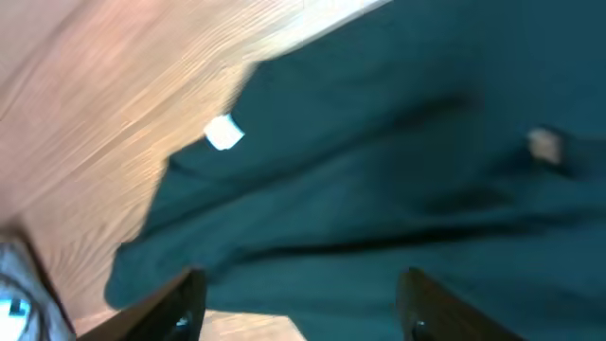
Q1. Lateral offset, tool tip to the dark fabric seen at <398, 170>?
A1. Right by 100 millimeters.

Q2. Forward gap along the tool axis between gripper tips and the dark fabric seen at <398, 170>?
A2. 218 millimeters.

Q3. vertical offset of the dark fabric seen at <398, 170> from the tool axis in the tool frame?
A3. Down by 63 millimeters.

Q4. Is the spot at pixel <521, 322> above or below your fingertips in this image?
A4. Below.

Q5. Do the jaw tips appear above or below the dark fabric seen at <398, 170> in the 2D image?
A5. Below.

